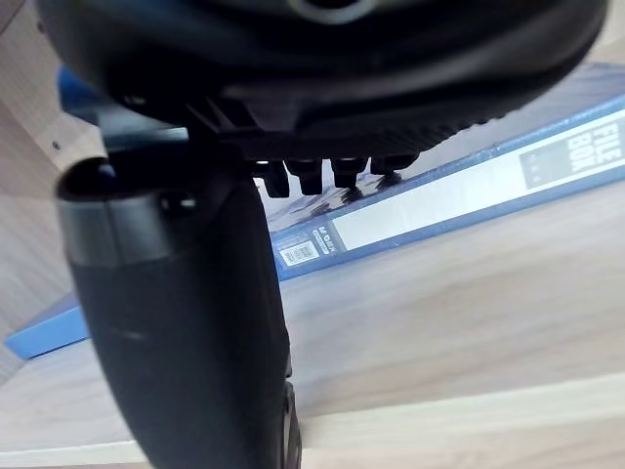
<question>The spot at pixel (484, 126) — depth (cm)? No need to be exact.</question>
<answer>14</answer>
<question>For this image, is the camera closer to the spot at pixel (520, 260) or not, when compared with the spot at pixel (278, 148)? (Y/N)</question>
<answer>N.</answer>
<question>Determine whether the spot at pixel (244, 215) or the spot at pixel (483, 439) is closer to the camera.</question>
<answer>spot at pixel (244, 215)</answer>
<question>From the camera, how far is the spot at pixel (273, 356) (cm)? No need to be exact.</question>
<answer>7</answer>
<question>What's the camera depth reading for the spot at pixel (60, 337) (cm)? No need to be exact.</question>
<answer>28</answer>
